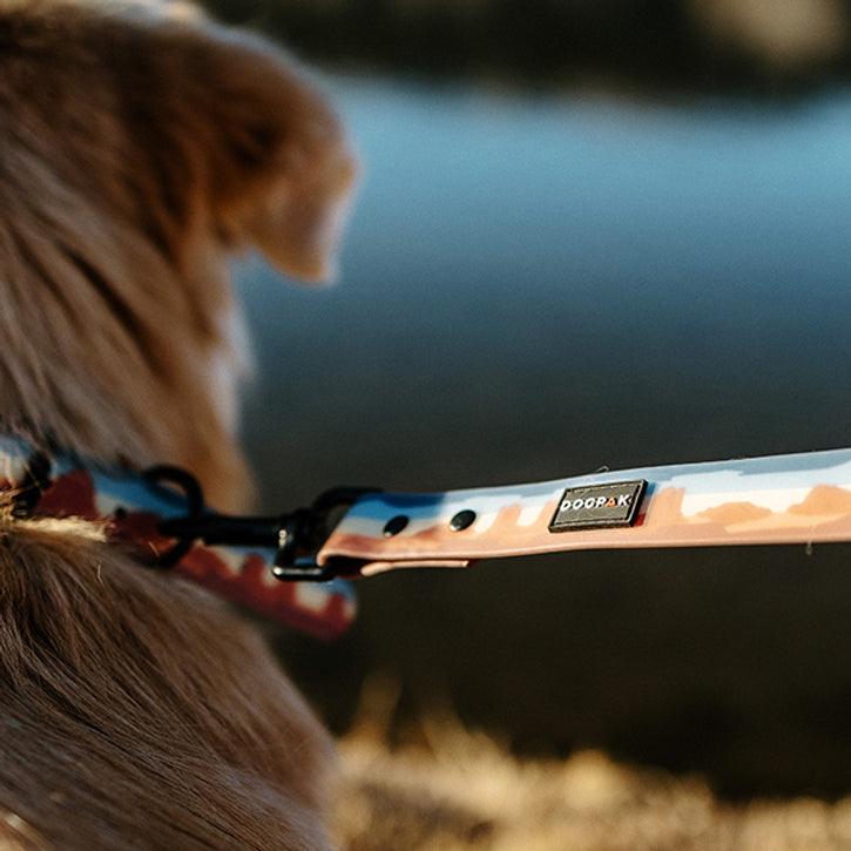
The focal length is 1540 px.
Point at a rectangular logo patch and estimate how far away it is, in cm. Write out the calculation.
Position in the image: (599, 506)
Opposite edges: (551, 521), (643, 494)
Apparent size = √((643 − 551)² + (521 − 494)²) = 96 px
Physical size ≈ 2.6 cm
Depth = focal length × physical size ÷ apparent size = 1540 × 2.6 ÷ 96 = 41.7 cm
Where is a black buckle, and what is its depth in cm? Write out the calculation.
Position in the image: (257, 529)
Opposite edges: (163, 520), (325, 537)
Apparent size = √((325 − 163)² + (537 − 520)²) = 163 px
Physical size ≈ 5.2 cm
Depth = focal length × physical size ÷ apparent size = 1540 × 5.2 ÷ 163 = 49.1 cm
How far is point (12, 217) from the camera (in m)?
0.515
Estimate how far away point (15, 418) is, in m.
0.490
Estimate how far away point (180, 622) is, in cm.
50.0
